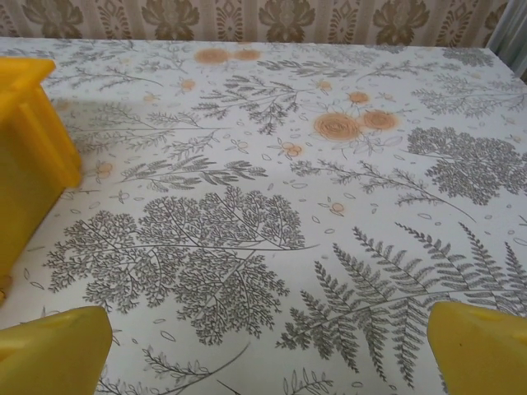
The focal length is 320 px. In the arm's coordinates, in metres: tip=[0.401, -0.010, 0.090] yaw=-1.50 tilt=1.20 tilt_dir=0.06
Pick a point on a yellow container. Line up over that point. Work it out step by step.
Yellow container: at (39, 156)
Going straight down, the gripper lands at: (267, 386)
Gap right in the image ~ -0.137 m
Gap up in the image ~ 0.115 m
Image right, in the arm's axes = (cos(yaw), sin(yaw)) = (cos(-1.50), sin(-1.50)) = (0.071, -0.997)
Image up, in the arm's axes = (-sin(yaw), cos(yaw)) = (0.997, 0.071)
Move = gap right * image right + gap up * image up = -0.137 * (0.071, -0.997) + 0.115 * (0.997, 0.071) = (0.105, 0.145) m
Target = tip + move = (0.401, -0.010) + (0.105, 0.145) = (0.506, 0.135) m
Distance to move = sqrt(0.105**2 + 0.145**2) = 0.179 m
Already lined up (within 0.02 m)? 0.179 >= 0.02, so no
